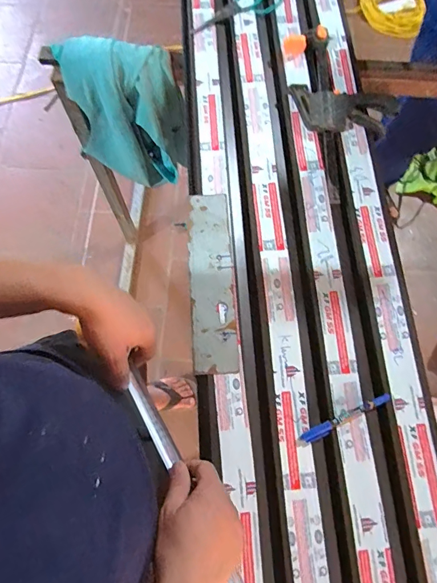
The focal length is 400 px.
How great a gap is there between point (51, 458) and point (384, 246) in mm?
571

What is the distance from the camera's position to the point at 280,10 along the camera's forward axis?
82.6 cm

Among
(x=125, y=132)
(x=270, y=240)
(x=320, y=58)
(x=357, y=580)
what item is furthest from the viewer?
(x=125, y=132)

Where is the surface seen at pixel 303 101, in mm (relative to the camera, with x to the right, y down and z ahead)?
(157, -349, 736)

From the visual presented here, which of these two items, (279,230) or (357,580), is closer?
(357,580)

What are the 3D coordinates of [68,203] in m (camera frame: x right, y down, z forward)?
(-0.663, -0.389, 1.763)

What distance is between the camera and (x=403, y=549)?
520 mm

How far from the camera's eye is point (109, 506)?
0.324m

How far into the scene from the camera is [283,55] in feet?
2.553

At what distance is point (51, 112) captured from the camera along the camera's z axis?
184.6 centimetres

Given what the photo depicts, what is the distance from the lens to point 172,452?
49.5 cm

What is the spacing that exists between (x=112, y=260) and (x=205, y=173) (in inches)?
39.81

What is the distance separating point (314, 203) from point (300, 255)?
10.3 cm

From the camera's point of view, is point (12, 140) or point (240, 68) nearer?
point (240, 68)

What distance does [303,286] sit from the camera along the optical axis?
2.067 feet

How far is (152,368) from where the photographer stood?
148.0 centimetres

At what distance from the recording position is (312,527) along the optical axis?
519mm

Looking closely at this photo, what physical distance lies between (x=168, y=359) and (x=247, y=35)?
1.058 metres

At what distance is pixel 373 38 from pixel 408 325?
210.8 cm

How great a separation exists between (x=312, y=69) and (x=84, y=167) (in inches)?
47.88

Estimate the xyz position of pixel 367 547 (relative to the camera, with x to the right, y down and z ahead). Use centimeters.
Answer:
(19.2, 33.1, 51.6)

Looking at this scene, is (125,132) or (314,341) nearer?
(314,341)

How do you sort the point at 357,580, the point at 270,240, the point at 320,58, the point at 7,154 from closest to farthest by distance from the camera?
the point at 357,580 < the point at 270,240 < the point at 320,58 < the point at 7,154
